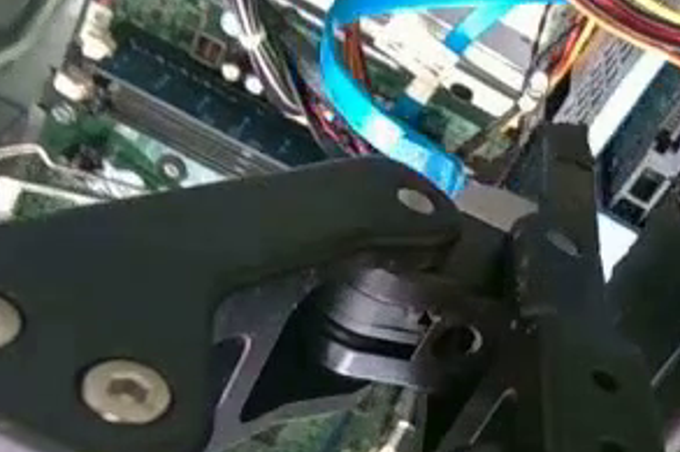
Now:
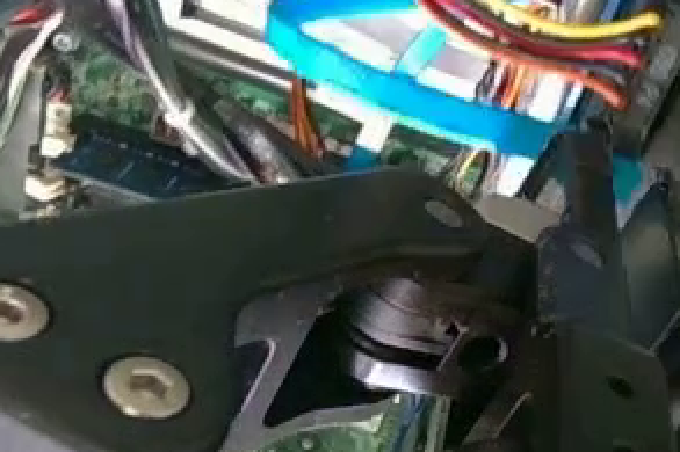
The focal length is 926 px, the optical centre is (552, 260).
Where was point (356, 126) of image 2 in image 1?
[403, 76]
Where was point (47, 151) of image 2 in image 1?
[89, 52]
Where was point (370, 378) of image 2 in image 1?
moved
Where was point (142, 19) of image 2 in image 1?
out of view
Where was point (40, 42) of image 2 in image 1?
out of view
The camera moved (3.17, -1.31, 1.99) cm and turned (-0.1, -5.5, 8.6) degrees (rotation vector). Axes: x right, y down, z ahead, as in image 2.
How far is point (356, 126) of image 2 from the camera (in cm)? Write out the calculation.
Same point in image 1: (403, 76)
Lens distortion: small
Without the rotation = (403, 76) rotated by (0.1, 5.5, -8.6) degrees = (467, 94)
Disparity in x = 467 - 356 = 111 px
Pixels from centre = 467 - 552 = -85 px
Depth = (focal length * move right - pixels from centre * move ahead) / disparity = (926 * 3.17 - (-85) * 1.99) / 111 = (2935.42 - (-169.15)) / 111 = 3104.57 / 111 = 28.0 cm
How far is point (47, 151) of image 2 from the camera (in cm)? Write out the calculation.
Same point in image 1: (89, 52)
Lens distortion: small
Without the rotation = (89, 52) rotated by (0.1, 5.5, -8.6) degrees = (171, 121)
Disparity in x = 171 - 47 = 124 px
Pixels from centre = 171 - 552 = -381 px
Depth = (focal length * move right - pixels from centre * move ahead) / disparity = (926 * 3.17 - (-381) * 1.99) / 124 = (2935.42 - (-758.19)) / 124 = 3693.61 / 124 = 29.8 cm
